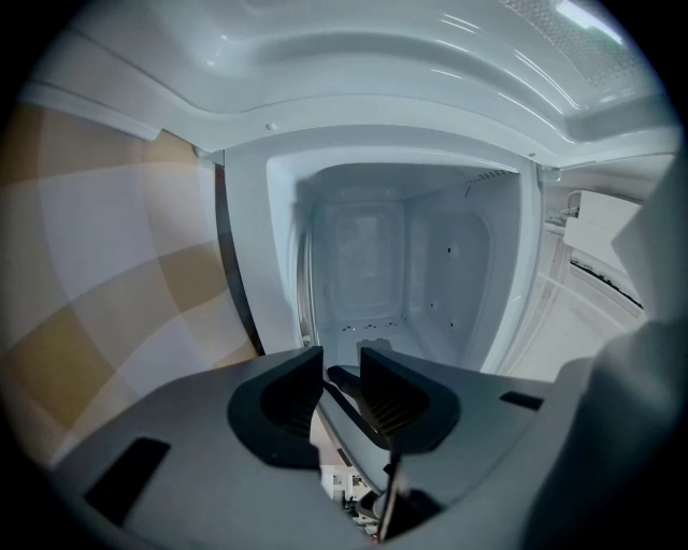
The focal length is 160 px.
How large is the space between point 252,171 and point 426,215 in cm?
25.7

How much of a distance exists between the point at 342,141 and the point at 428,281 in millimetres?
282

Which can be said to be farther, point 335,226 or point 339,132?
point 335,226

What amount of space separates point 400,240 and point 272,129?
0.33m

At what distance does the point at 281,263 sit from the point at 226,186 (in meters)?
0.06

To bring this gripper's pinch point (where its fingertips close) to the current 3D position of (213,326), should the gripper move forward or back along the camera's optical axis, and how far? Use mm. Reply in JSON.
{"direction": "back", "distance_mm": 33}

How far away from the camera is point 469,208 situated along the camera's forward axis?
0.461 feet

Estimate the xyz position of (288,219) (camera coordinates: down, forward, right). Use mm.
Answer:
(-42, 123, -44)

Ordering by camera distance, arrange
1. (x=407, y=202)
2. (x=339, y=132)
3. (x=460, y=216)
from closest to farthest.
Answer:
(x=339, y=132) < (x=460, y=216) < (x=407, y=202)

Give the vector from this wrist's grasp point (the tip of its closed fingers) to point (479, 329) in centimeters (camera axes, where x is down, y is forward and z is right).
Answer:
(0.6, 2.4, 13.3)

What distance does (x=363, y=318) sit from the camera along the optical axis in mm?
391

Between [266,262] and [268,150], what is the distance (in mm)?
63

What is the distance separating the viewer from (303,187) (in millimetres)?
149

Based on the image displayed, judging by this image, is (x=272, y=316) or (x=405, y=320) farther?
(x=405, y=320)

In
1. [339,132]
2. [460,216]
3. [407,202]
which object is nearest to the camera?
[339,132]

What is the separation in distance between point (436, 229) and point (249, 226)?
0.25 meters

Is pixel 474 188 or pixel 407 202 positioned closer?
pixel 474 188

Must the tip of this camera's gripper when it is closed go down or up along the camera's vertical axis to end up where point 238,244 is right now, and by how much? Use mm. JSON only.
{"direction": "up", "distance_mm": 70}

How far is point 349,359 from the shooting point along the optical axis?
294mm

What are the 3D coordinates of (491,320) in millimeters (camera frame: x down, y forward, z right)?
(45, 116, 136)

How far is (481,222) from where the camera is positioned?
12.7cm

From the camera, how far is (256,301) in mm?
98

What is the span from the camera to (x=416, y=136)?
0.215 feet

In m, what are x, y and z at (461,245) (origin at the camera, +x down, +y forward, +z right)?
(-0.033, 0.176, 0.147)

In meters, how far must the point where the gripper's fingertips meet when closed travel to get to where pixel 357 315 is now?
0.29

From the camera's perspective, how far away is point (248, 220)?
83 millimetres

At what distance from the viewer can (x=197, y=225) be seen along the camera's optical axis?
0.07 meters
